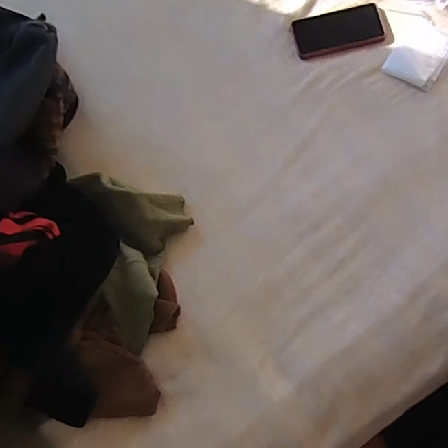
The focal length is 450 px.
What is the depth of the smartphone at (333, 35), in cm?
80.8
